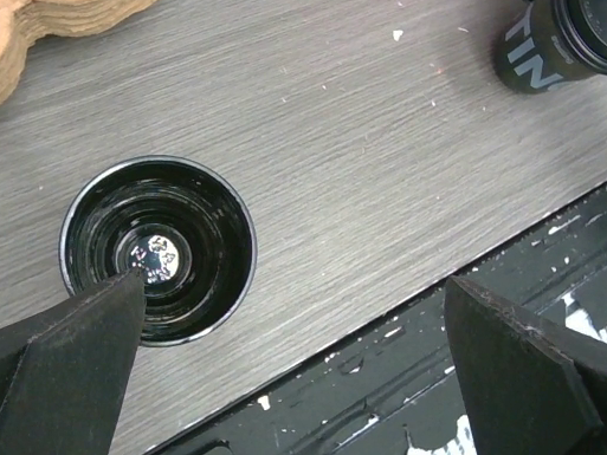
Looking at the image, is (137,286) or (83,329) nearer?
(83,329)

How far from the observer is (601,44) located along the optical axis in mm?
344

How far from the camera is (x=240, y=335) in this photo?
347 mm

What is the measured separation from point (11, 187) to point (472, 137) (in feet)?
1.130

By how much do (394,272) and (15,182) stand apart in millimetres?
266

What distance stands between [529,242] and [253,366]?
25.4 cm

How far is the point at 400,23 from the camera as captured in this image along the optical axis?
0.416m

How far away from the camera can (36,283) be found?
31.1 centimetres

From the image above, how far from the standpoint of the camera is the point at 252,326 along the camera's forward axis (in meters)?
0.351

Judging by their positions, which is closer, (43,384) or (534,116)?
(43,384)

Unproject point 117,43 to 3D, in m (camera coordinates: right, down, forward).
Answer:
(-0.126, -0.125, 0.343)

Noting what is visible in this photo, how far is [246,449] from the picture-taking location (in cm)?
33.9

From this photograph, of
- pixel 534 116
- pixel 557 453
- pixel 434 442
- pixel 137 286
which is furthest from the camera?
pixel 534 116

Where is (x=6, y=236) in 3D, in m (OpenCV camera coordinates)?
(-0.181, 0.006, 0.309)

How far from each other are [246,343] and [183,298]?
0.067 meters

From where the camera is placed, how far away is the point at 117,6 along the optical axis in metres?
0.283

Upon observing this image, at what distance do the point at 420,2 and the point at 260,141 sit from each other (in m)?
0.189

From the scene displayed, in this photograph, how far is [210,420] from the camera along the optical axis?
13.45 inches

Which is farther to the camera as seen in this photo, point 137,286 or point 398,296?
point 398,296

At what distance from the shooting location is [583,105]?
469 mm

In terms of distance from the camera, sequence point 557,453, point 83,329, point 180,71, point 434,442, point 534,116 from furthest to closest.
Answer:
point 534,116 → point 434,442 → point 180,71 → point 83,329 → point 557,453

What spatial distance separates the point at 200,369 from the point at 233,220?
0.421ft

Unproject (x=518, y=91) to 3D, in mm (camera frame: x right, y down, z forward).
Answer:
(187, -118, 441)
